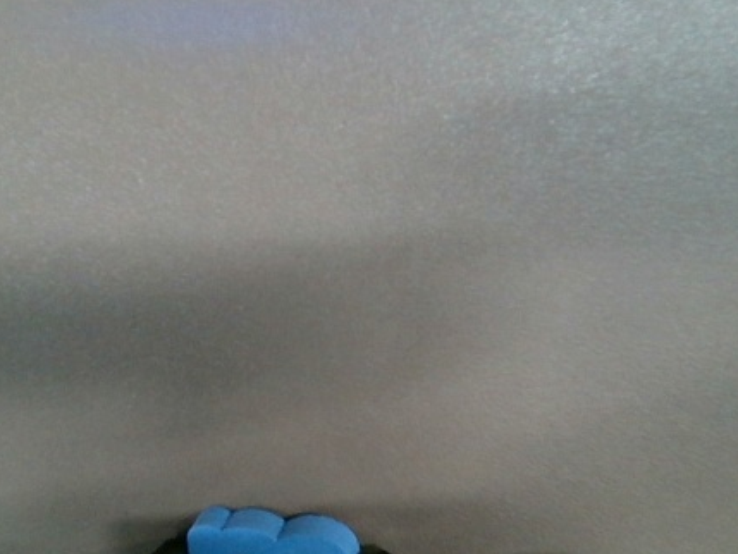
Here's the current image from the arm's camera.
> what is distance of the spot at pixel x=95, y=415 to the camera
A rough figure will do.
Approx. 14 cm
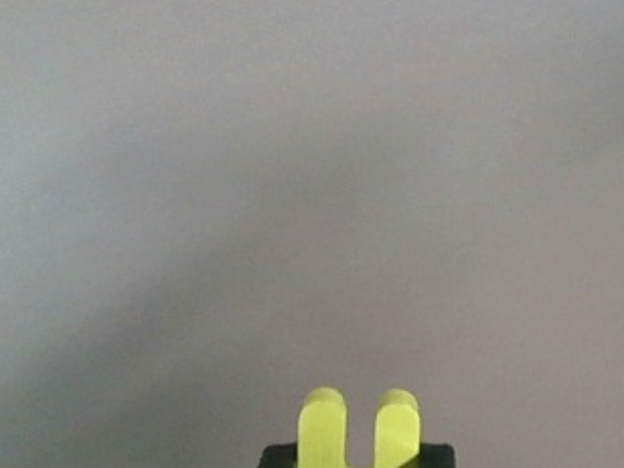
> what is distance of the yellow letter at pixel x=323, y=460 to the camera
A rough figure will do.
Approx. 15 cm
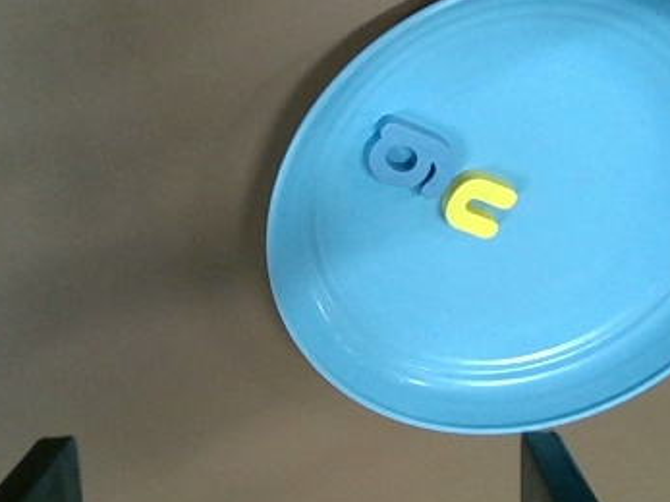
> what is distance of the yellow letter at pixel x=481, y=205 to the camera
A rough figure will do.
Approx. 29 cm
